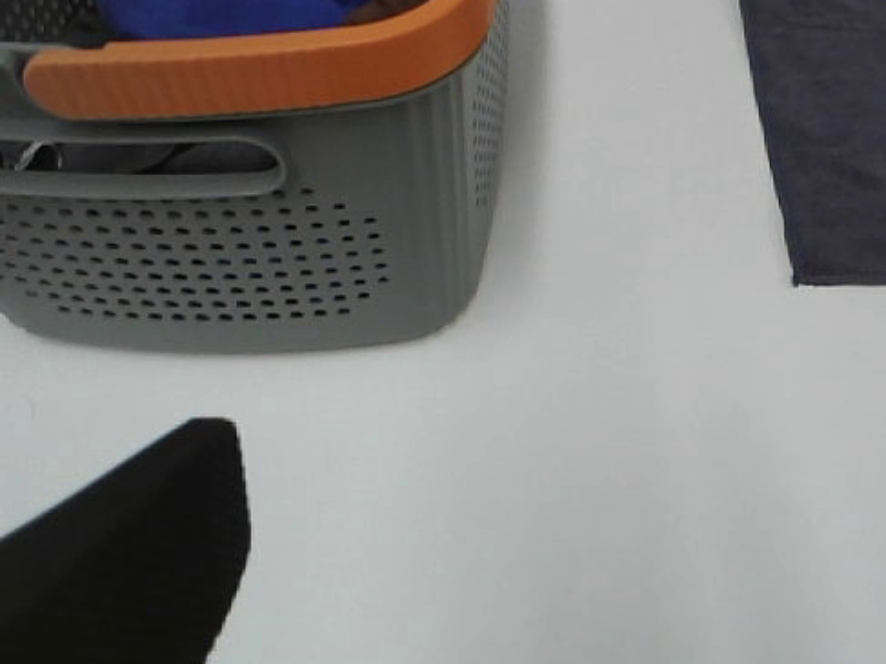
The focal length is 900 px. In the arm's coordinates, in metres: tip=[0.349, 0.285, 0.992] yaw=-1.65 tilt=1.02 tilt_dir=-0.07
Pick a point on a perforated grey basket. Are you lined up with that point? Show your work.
Perforated grey basket: pixel (350, 244)
Where the gripper would land if lowered straight down: below the image
Offset right in the image: about -0.092 m
Offset up in the image: about 0.176 m
Image right, in the arm's axes = (cos(yaw), sin(yaw)) = (cos(-1.65), sin(-1.65)) = (-0.079, -0.997)
Image up, in the arm's axes = (-sin(yaw), cos(yaw)) = (0.997, -0.079)
Move = offset right * image right + offset up * image up = -0.092 * (-0.079, -0.997) + 0.176 * (0.997, -0.079) = (0.183, 0.078) m
New position = tip + move = (0.349, 0.285) + (0.183, 0.078) = (0.532, 0.363) m
Distance to move = sqrt(0.183^2 + 0.078^2) = 0.199 m
Lined up (within 0.02 m)? 0.199 >= 0.02, so no
